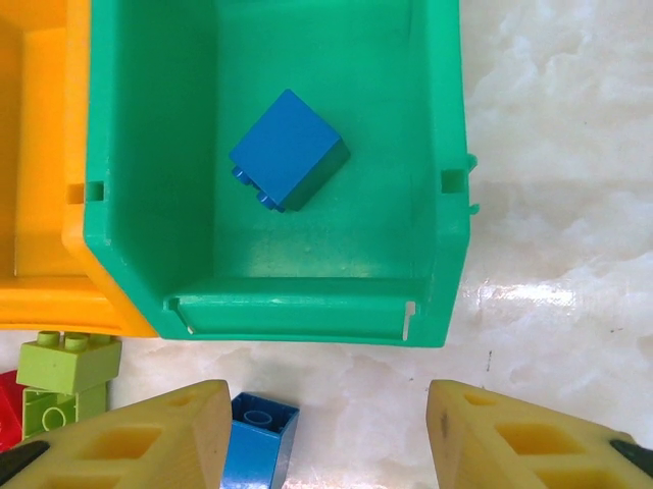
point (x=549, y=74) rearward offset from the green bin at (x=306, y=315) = 2.7 centimeters
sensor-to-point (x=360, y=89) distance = 19.6 centimeters
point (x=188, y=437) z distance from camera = 6.7 centimeters
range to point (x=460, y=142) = 11.4 centimeters
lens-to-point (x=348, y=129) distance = 19.6 centimeters
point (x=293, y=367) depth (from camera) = 19.9 centimeters
